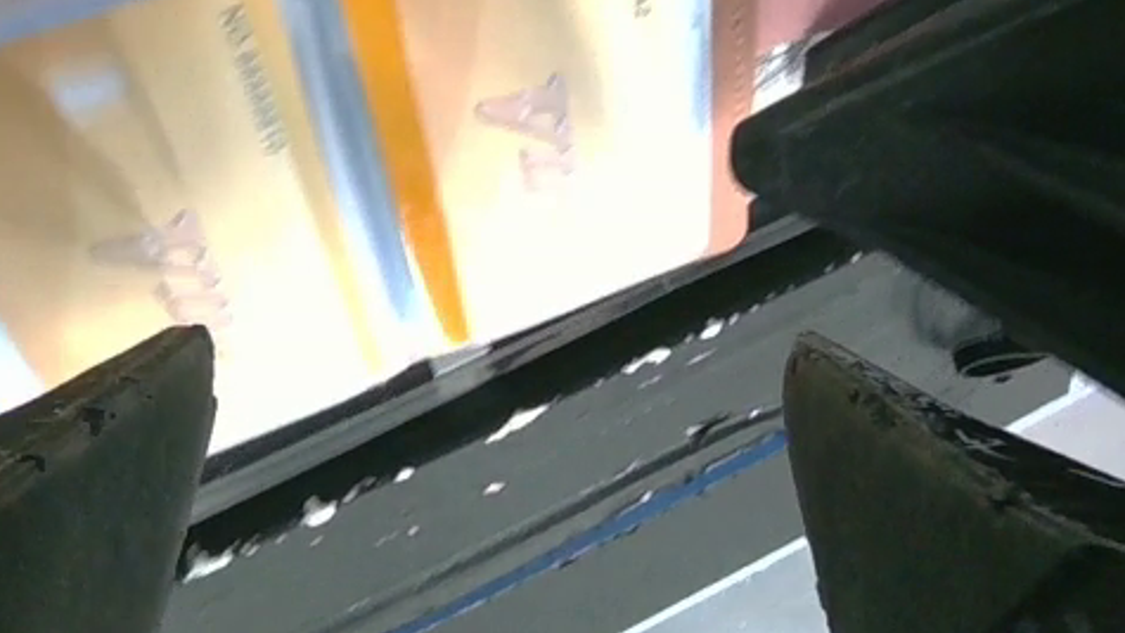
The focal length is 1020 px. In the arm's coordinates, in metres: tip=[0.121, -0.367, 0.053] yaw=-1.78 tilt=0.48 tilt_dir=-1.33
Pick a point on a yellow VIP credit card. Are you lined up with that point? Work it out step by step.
Yellow VIP credit card: pixel (105, 150)
Spot straight below the gripper: (400, 205)
Offset right in the image ≈ -0.044 m
Offset up in the image ≈ 0.020 m
Image right, in the arm's axes = (cos(yaw), sin(yaw)) = (cos(-1.78), sin(-1.78)) = (-0.208, -0.978)
Image up, in the arm's axes = (-sin(yaw), cos(yaw)) = (0.978, -0.208)
Move = offset right × image right + offset up × image up = -0.044 × (-0.208, -0.978) + 0.020 × (0.978, -0.208) = (0.029, 0.039) m
Goal = tip + move = (0.121, -0.367) + (0.029, 0.039) = (0.150, -0.328) m
Distance to move = √(0.029² + 0.039²) = 0.049 m
Lined up (within 0.02 m)? 0.049 ≥ 0.02, so no
